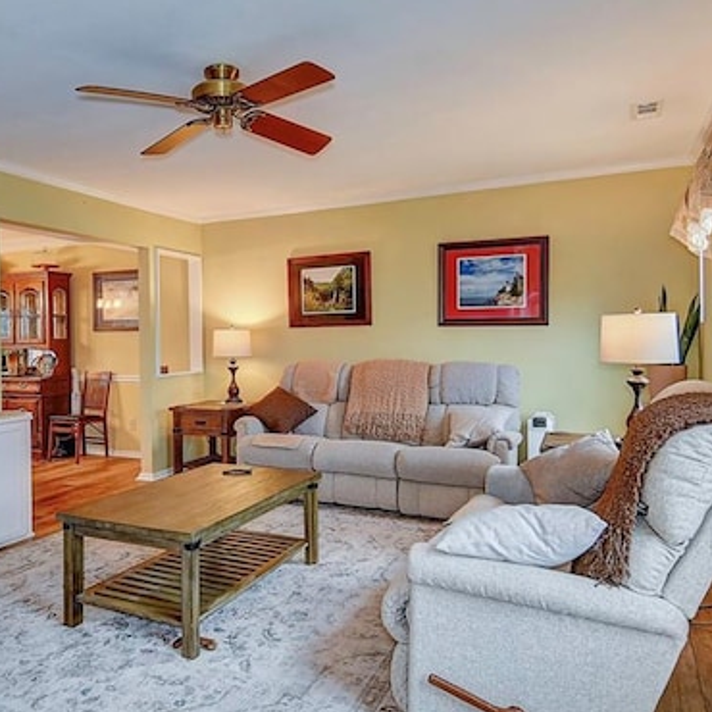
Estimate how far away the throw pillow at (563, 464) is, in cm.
245.5
